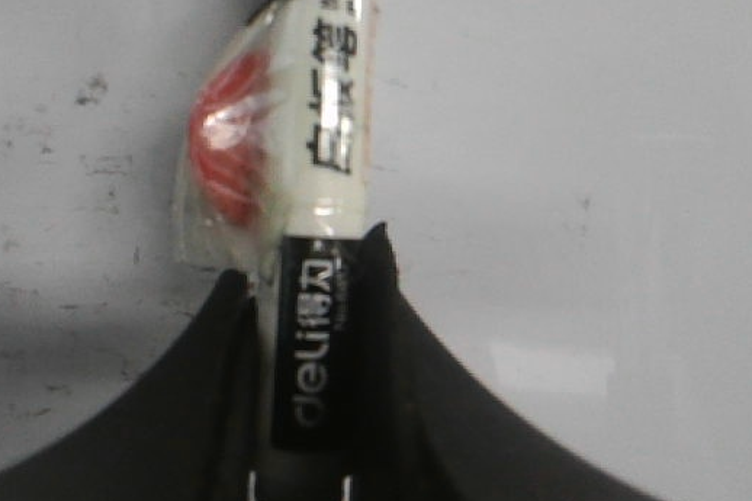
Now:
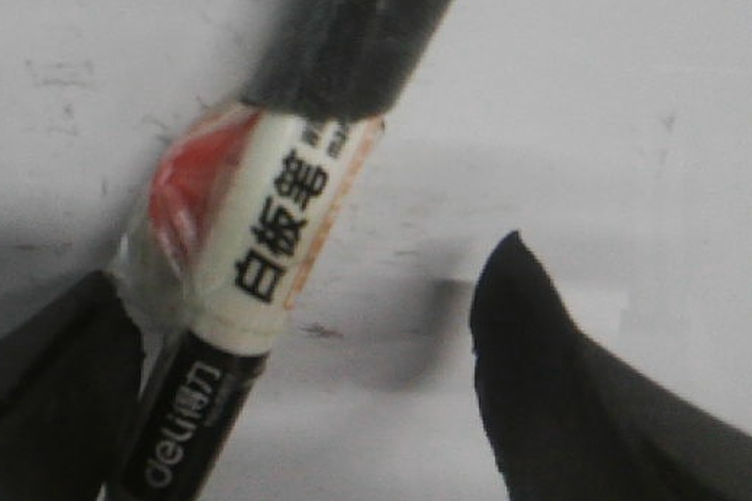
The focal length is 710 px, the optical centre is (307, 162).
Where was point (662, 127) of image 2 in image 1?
[585, 205]
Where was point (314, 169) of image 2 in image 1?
moved
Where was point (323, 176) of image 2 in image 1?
moved
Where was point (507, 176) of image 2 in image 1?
[464, 245]
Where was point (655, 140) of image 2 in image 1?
[580, 215]
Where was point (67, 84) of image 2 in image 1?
[112, 173]
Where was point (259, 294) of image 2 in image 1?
moved
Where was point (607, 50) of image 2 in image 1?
[536, 145]
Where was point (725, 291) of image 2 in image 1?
[650, 341]
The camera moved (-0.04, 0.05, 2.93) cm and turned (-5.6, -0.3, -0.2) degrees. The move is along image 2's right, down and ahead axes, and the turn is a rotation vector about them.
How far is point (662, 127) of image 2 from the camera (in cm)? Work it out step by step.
Same point in image 1: (585, 205)
Lens distortion: small
Corrected for the turn = (585, 205) rotated by (5.6, 0.3, 0.2) degrees = (589, 137)
Parallax in x = 589 − 662 = -73 px
Pixels from centre = 589 − 307 = 282 px
Depth = (focal length × move right − pixels from centre × move ahead) / parallax = (710 × (-0.04) − 282 × 2.93) / (-73) = (-28.4 − 826.26) / (-73) = -854.66 / (-73) = 11.7 cm
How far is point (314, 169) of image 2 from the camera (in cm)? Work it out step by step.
Same point in image 1: it moved, so can't triangulate
Estimated depth ≈ 9.8 cm
